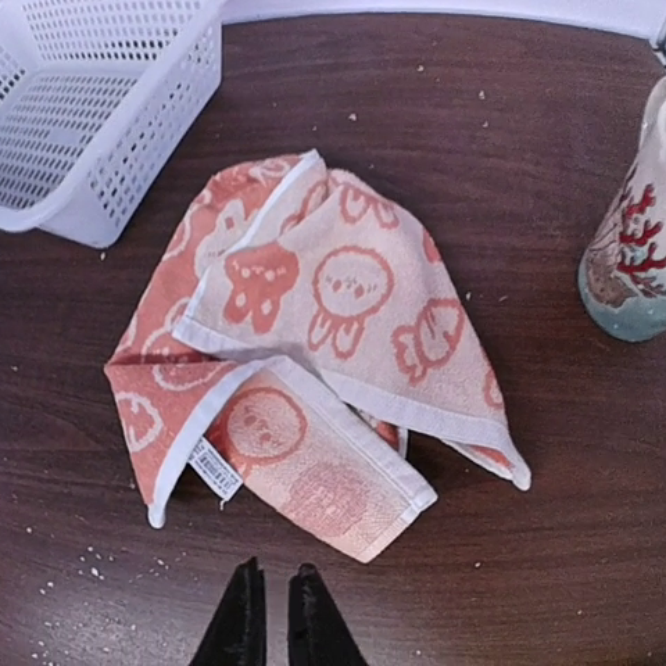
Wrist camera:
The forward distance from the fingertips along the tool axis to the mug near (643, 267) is twelve centimetres.
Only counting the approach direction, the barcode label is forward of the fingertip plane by thirteen centimetres.
